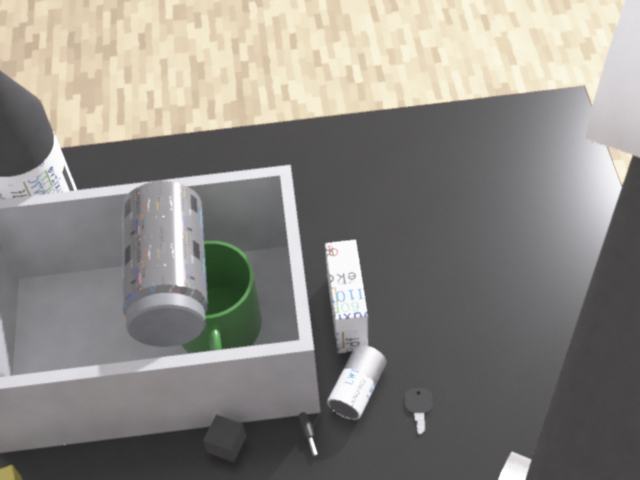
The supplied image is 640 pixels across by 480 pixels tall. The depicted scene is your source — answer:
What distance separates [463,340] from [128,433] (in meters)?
0.328

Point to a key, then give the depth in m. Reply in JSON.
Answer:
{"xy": [419, 405], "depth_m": 0.931}

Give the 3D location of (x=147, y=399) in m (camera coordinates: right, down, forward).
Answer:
(-0.150, 0.138, 0.875)

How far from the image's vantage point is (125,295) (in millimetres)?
852

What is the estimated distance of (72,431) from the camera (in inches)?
35.76

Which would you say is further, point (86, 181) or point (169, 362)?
point (86, 181)

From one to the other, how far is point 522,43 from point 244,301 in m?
1.733

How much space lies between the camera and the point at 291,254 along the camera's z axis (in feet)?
2.930

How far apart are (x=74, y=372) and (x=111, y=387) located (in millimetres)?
35

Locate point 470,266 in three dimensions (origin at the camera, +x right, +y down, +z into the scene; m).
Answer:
(0.152, 0.027, 1.020)

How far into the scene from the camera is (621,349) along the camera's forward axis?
17.79 inches

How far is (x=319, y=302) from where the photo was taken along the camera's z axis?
100.4cm

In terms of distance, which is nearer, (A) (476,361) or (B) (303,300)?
(B) (303,300)

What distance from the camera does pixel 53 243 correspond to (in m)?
0.991

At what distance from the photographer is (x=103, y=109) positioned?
7.873 feet

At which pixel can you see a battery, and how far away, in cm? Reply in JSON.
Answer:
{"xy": [357, 382], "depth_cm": 91.5}

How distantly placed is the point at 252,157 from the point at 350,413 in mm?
334

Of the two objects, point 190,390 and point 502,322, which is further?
point 502,322

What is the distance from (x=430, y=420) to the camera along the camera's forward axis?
3.036ft
